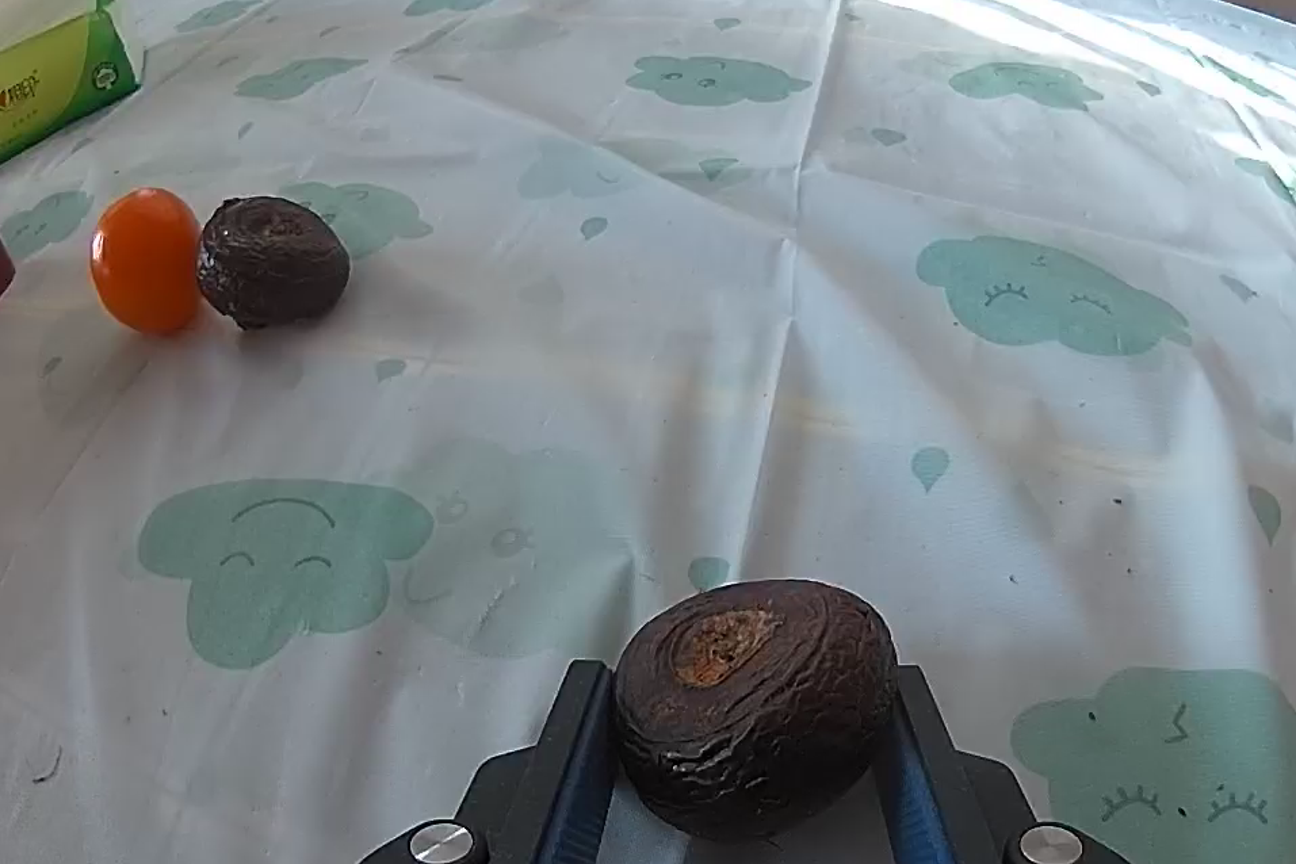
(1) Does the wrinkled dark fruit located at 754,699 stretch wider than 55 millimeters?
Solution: no
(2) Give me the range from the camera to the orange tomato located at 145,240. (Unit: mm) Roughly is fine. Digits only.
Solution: 166
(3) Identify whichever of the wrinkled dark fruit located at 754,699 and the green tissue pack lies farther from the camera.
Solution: green tissue pack
